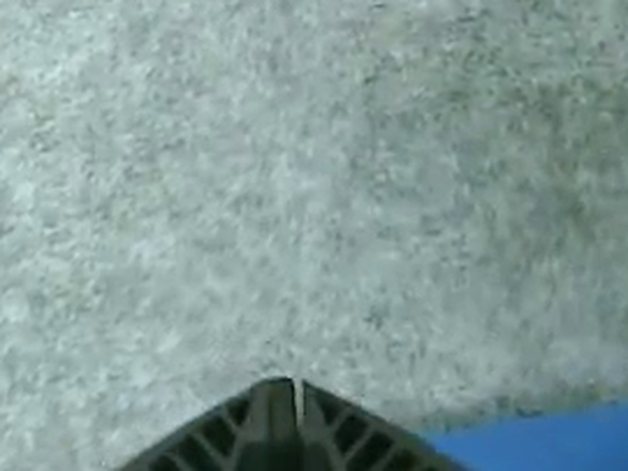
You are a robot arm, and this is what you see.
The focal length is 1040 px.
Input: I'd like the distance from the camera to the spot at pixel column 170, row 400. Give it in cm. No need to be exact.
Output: The depth is 23 cm.
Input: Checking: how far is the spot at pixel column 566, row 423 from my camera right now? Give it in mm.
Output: About 209 mm.
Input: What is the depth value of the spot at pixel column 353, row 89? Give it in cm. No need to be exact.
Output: 23 cm.
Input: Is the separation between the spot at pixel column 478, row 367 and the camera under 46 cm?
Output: yes
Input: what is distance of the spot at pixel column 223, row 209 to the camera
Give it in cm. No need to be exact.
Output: 23 cm from the camera.
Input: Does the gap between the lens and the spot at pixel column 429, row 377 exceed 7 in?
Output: yes
